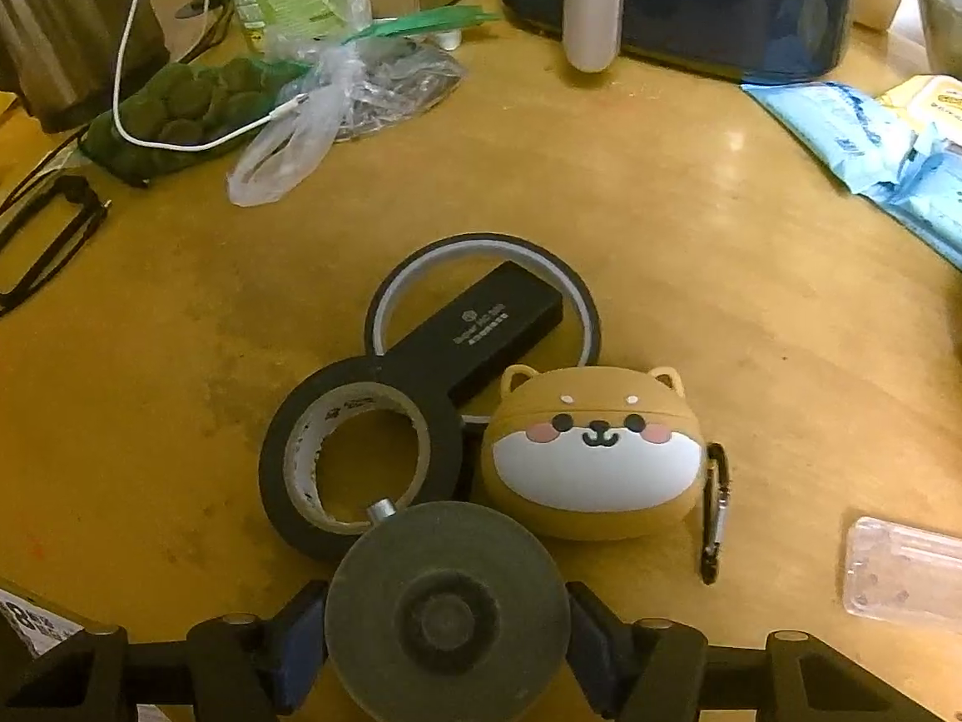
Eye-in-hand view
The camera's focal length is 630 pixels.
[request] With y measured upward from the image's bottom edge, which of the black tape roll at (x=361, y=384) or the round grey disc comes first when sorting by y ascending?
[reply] the round grey disc
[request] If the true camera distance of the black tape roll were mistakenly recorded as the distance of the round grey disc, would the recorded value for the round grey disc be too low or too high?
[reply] too high
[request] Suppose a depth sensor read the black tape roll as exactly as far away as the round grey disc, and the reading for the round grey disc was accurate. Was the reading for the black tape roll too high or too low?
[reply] too low
